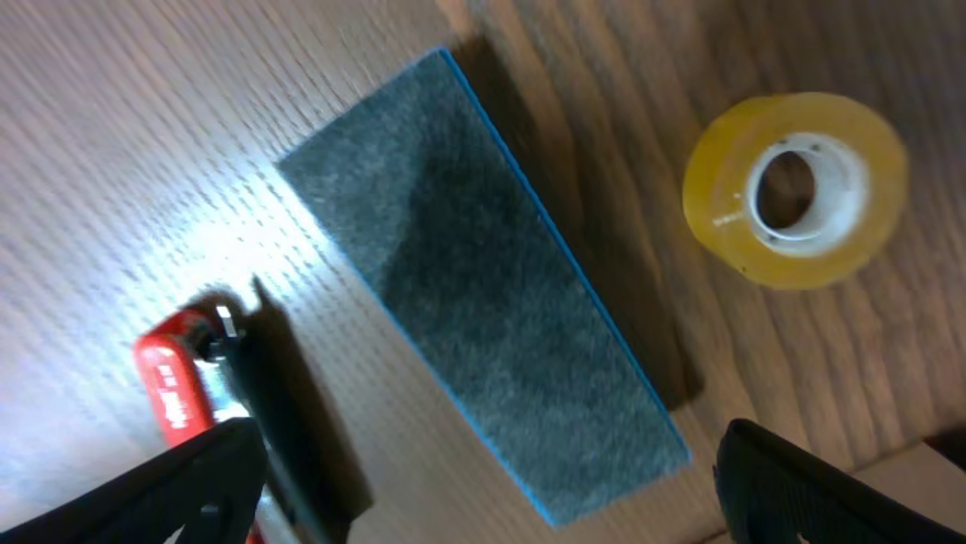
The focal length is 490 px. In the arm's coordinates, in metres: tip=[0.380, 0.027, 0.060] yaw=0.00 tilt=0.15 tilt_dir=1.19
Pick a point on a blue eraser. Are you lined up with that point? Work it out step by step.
Blue eraser: at (483, 287)
Where the gripper would land: (474, 340)
Error right in the image ≈ 0.003 m
Error up in the image ≈ 0.016 m
Image right, in the arm's axes = (cos(yaw), sin(yaw)) = (cos(0.00), sin(0.00)) = (1.000, 0.000)
Image up, in the arm's axes = (-sin(yaw), cos(yaw)) = (0.000, 1.000)
Move = error right · image right + error up · image up = 0.003 · (1.000, 0.000) + 0.016 · (0.000, 1.000) = (0.003, 0.016) m
New position = tip + move = (0.380, 0.027) + (0.003, 0.016) = (0.383, 0.043) m
Length of the move = √(0.003² + 0.016²) = 0.016 m
Lined up (within 0.02 m)? 0.016 < 0.02, so yes
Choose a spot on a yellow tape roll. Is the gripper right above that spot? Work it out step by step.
Yellow tape roll: at (796, 189)
Where the gripper would land: (474, 340)
Error right in the image ≈ 0.101 m
Error up in the image ≈ 0.039 m
Image right, in the arm's axes = (cos(yaw), sin(yaw)) = (cos(0.00), sin(0.00)) = (1.000, 0.000)
Image up, in the arm's axes = (-sin(yaw), cos(yaw)) = (0.000, 1.000)
Move = error right · image right + error up · image up = 0.101 · (1.000, 0.000) + 0.039 · (0.000, 1.000) = (0.101, 0.039) m
New position = tip + move = (0.380, 0.027) + (0.101, 0.039) = (0.481, 0.066) m
Length of the move = √(0.101² + 0.039²) = 0.108 m
Lined up (within 0.02 m)? 0.108 ≥ 0.02, so no
